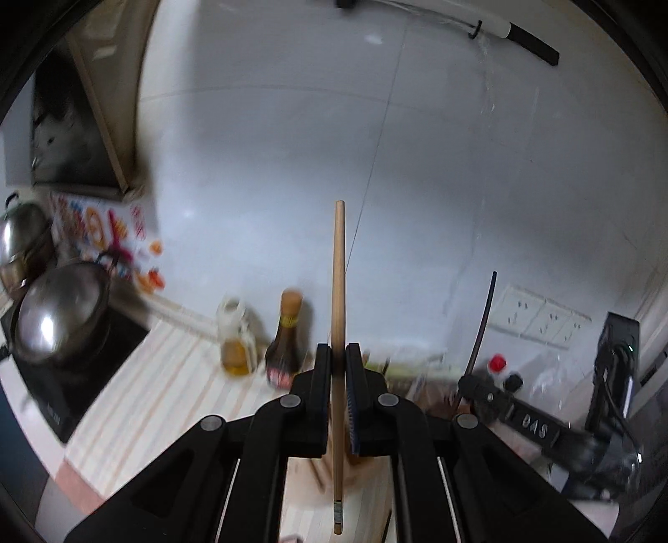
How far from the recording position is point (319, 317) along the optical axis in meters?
0.464

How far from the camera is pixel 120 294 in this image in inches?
22.52

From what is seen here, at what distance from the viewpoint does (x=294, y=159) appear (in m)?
0.313

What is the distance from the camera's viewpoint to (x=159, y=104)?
10.92 inches

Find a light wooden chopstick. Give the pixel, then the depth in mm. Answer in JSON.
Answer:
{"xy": [338, 272], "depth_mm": 142}

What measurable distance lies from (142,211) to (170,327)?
0.299m

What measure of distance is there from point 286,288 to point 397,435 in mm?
395

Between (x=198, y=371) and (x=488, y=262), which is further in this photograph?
(x=198, y=371)

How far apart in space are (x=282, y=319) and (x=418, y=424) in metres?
0.356

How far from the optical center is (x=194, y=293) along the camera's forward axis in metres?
0.507

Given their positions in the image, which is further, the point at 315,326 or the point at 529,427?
the point at 315,326

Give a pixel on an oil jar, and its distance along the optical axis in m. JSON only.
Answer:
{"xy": [238, 338], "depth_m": 0.427}

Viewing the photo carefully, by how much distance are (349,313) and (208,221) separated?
0.976 ft

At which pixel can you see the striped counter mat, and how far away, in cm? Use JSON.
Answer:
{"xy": [159, 389], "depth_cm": 41.2}

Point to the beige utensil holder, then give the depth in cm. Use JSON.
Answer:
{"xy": [305, 472], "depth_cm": 21.6}

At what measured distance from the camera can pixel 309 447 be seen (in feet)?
0.201

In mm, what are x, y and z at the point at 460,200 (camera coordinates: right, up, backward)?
(167, 110, -297)

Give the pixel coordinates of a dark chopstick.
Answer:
(484, 318)

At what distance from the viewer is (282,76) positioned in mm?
246

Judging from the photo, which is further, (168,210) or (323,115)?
(168,210)

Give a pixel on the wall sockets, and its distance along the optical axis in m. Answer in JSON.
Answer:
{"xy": [543, 315], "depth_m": 0.351}

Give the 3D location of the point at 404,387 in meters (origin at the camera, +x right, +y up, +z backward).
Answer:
(0.122, -0.184, -0.413)

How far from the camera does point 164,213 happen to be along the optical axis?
40.3 cm
